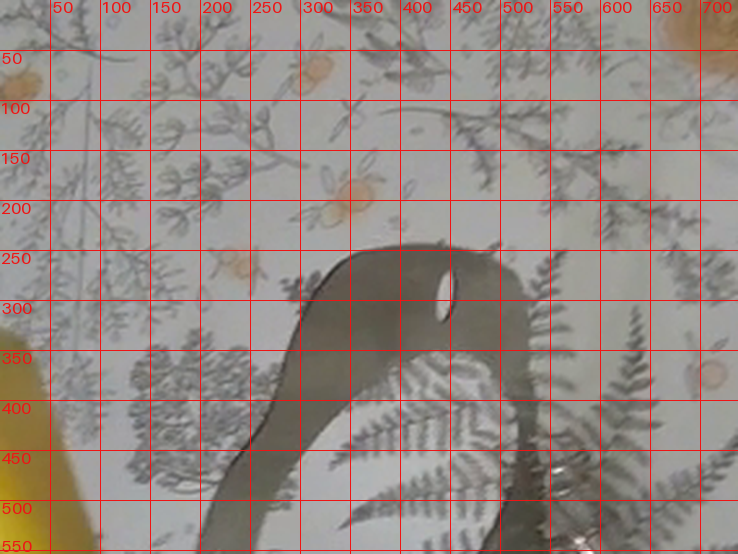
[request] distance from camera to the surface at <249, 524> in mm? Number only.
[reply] 295
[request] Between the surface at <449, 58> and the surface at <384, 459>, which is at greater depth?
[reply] surface at <449, 58>
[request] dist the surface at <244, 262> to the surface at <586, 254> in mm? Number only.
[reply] 112
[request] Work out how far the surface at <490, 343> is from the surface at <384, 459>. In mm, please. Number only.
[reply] 45
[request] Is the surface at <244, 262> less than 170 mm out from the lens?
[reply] nope
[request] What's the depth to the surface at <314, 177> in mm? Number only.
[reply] 343
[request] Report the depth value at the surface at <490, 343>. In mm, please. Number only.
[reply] 296
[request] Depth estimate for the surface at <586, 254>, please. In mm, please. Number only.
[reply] 298
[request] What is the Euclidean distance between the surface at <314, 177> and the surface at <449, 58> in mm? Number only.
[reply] 62
